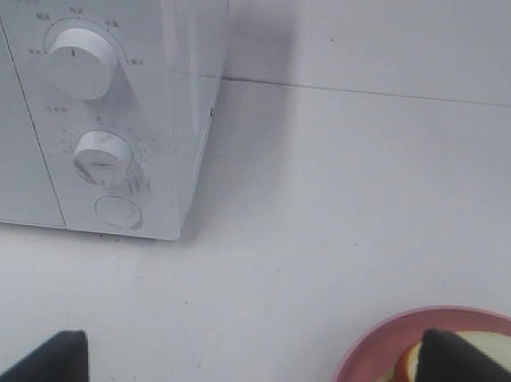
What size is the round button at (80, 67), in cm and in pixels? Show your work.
Actual size ≈ 4.0 cm
Opposite edges: (67, 94), (97, 34)
Apparent size = √((97 − 67)² + (94 − 34)²) = 67 px
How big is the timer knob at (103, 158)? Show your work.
Actual size ≈ 3.5 cm
Opposite edges: (75, 147), (127, 168)
Apparent size = √((127 − 75)² + (168 − 147)²) = 56 px
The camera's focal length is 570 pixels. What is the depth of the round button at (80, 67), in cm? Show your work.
Distance from the camera = focal length × actual size ÷ apparent size = 570 × 4.0 ÷ 67 = 34.0 cm
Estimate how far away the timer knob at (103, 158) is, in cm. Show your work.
Distance from the camera = focal length × actual size ÷ apparent size = 570 × 3.5 ÷ 56 = 35.6 cm
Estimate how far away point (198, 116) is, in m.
0.471
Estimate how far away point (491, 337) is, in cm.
37.6
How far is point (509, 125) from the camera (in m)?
0.602
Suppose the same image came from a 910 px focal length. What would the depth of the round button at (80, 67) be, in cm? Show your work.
Distance from the camera = focal length × actual size ÷ apparent size = 910 × 4.0 ÷ 67 = 54.3 cm
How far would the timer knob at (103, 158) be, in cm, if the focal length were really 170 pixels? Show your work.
Distance from the camera = focal length × actual size ÷ apparent size = 170 × 3.5 ÷ 56 = 10.6 cm
